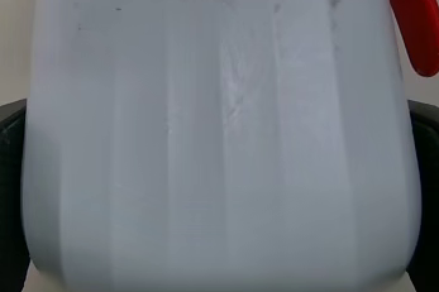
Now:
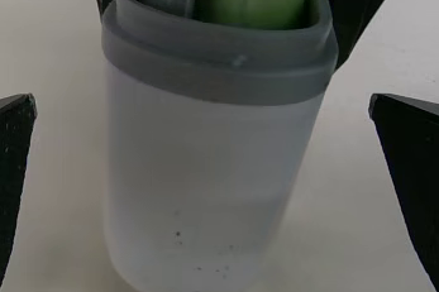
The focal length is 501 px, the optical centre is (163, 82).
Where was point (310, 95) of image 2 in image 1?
moved
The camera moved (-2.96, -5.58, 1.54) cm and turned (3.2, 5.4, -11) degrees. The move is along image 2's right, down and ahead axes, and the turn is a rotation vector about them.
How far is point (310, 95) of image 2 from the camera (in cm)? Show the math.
Same point in image 1: it moved, so can't triangulate
Depth by eye ≈ 8.9 cm
